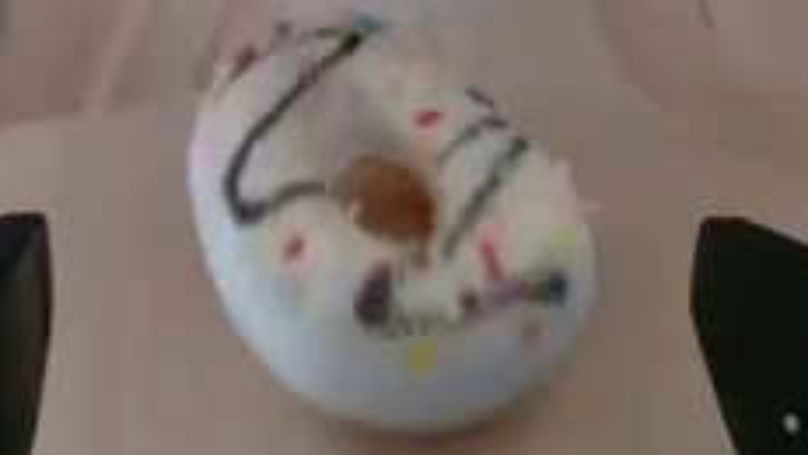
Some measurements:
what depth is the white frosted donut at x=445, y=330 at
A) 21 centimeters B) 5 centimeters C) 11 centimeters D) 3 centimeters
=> C) 11 centimeters
